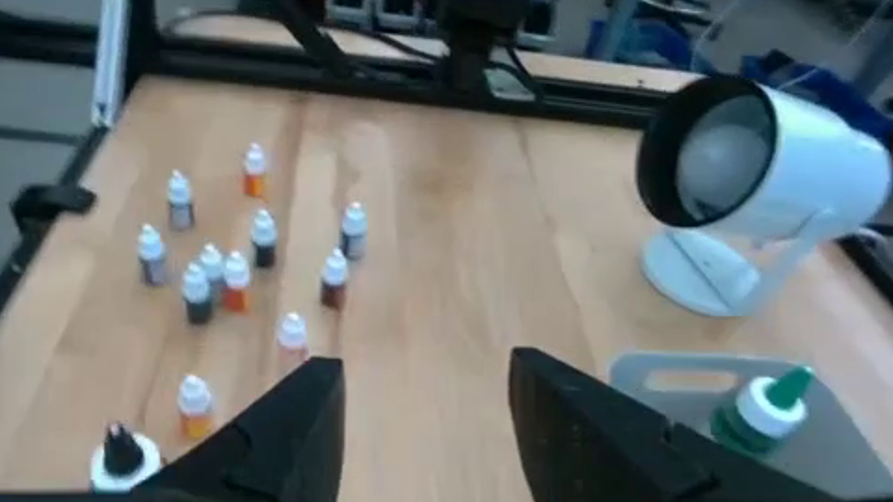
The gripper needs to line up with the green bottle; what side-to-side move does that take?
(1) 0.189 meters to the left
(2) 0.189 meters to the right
(2)
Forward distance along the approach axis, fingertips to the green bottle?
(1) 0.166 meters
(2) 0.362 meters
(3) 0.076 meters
(1)
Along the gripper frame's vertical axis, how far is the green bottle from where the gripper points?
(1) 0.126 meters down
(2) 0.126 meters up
(1)
